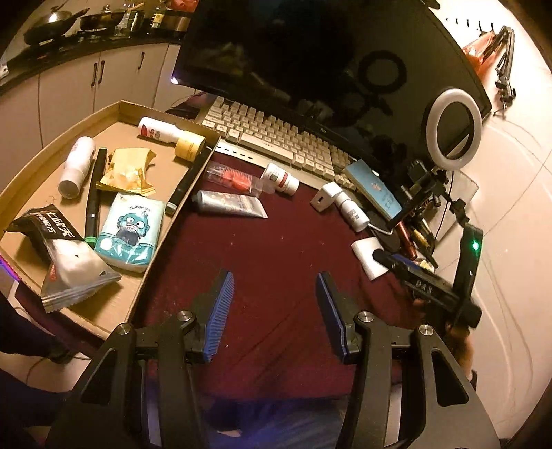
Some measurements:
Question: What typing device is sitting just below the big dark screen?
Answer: Keyboard

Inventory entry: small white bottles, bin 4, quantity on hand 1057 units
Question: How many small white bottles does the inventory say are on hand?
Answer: The inventory lists 1057 units on hand.

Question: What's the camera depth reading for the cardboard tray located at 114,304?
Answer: Around 12.8cm.

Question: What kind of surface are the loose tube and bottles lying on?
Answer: A dark reddish-brown tabletop

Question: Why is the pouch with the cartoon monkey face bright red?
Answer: It's light blue and white, not red.

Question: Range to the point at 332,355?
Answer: 19.5cm.

